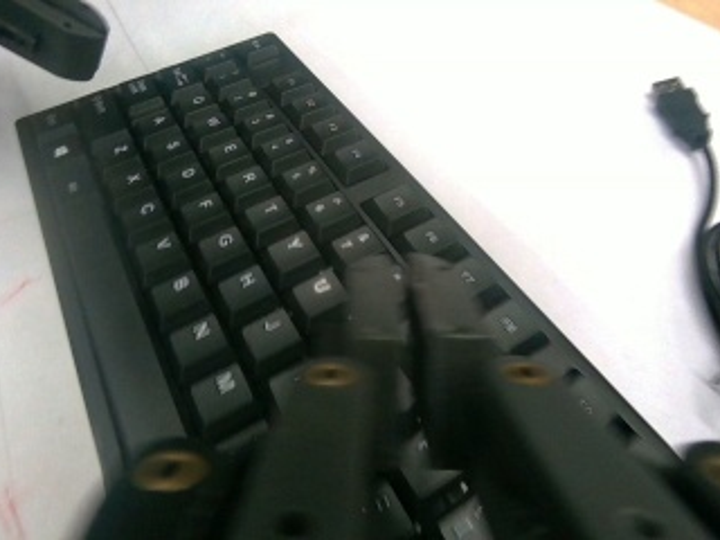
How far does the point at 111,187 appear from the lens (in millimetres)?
179

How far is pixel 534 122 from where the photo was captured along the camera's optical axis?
0.23 metres

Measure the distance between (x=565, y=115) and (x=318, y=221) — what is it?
0.470 ft

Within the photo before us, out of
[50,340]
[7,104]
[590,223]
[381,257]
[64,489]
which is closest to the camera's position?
[381,257]

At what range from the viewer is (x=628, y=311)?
17.1 cm

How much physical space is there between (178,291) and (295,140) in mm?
76

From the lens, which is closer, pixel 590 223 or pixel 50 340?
pixel 50 340

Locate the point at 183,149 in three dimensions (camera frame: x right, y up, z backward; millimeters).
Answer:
(-69, 47, -190)

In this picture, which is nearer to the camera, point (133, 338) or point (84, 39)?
point (133, 338)

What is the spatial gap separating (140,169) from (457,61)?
17.1 cm

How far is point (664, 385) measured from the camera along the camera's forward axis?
0.508 feet

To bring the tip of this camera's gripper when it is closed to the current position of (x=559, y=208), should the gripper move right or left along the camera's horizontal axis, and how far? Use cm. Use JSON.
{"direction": "right", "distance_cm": 7.3}

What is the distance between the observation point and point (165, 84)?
0.22 m

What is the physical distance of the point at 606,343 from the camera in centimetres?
16.4

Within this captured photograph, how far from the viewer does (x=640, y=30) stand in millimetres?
278

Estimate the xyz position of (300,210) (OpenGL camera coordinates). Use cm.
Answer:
(-2.1, 2.1, -17.3)

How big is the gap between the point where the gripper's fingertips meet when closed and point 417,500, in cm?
4.8

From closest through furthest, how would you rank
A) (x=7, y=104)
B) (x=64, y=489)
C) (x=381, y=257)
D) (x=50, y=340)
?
1. (x=381, y=257)
2. (x=64, y=489)
3. (x=50, y=340)
4. (x=7, y=104)

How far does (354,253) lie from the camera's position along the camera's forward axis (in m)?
0.16

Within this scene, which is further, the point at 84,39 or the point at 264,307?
the point at 84,39

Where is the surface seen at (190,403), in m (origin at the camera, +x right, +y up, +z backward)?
(-0.047, -0.037, -0.133)

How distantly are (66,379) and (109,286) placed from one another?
0.03 meters

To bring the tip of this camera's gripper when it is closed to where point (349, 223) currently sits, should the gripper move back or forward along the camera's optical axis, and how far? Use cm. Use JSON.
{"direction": "forward", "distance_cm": 5.4}

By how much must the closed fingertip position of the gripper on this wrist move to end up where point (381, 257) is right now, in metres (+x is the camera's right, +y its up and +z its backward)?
(-0.003, 0.009, 0.000)

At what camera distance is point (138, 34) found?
27.8 centimetres

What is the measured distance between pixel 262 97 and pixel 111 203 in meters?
0.08

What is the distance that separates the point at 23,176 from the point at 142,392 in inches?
5.43
